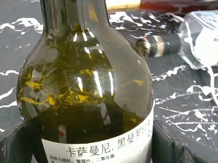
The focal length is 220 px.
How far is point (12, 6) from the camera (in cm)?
33.8
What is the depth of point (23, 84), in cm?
10.2
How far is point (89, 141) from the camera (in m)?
0.09
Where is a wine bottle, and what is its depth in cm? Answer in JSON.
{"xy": [86, 91], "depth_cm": 8.9}
